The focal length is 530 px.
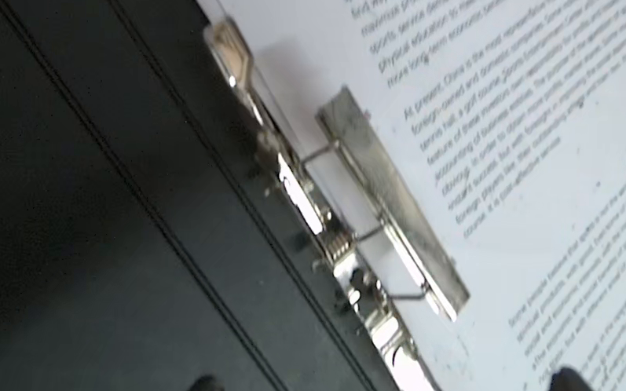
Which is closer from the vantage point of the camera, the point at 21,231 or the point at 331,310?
the point at 21,231

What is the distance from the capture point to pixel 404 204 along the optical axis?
16.4 cm

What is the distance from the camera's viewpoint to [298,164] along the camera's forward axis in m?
0.15

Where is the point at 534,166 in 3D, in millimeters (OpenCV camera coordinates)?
(81, -10, 184)

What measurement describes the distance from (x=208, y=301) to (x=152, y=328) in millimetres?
14

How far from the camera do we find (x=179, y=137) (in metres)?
0.14

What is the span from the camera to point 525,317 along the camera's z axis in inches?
7.52

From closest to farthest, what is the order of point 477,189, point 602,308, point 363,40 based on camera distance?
point 363,40 < point 477,189 < point 602,308

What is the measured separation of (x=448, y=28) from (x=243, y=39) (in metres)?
0.07

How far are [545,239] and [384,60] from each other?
9.1cm

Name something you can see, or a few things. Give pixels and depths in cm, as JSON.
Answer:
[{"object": "clip", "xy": [388, 203], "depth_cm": 16.2}]

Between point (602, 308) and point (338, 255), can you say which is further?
point (602, 308)

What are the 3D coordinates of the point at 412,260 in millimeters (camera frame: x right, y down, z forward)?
(32, 18, 169)

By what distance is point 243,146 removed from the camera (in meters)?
0.15

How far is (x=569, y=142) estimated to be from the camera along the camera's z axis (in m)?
0.19

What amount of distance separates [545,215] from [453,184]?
0.145 feet

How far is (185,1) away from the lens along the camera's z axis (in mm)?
135

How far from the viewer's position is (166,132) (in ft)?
0.46
